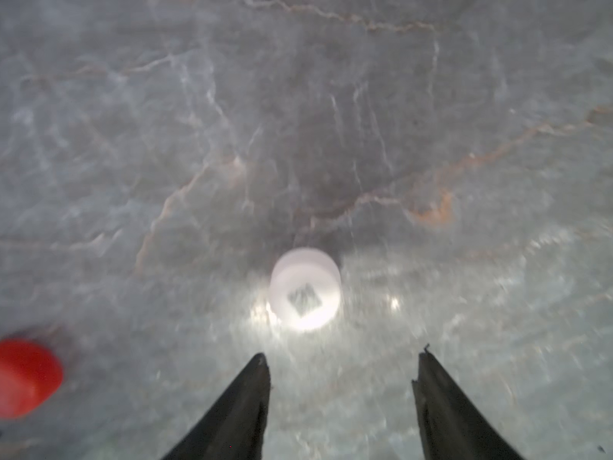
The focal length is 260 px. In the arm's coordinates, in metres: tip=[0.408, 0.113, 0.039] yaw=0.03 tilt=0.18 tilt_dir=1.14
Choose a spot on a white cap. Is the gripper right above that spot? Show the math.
White cap: at (305, 289)
Where the gripper would land: (338, 325)
Gap right in the image ≈ -0.013 m
Gap up in the image ≈ 0.025 m
Image right, in the arm's axes = (cos(yaw), sin(yaw)) = (cos(0.03), sin(0.03)) = (1.000, 0.030)
Image up, in the arm's axes = (-sin(yaw), cos(yaw)) = (-0.030, 1.000)
Move = gap right * image right + gap up * image up = -0.013 * (1.000, 0.030) + 0.025 * (-0.030, 1.000) = (-0.014, 0.025) m
New position = tip + move = (0.408, 0.113) + (-0.014, 0.025) = (0.394, 0.138) m
Distance to move = sqrt((-0.014)^2 + 0.025^2) = 0.029 m
Lined up (within 0.02 m)? 0.029 >= 0.02, so no
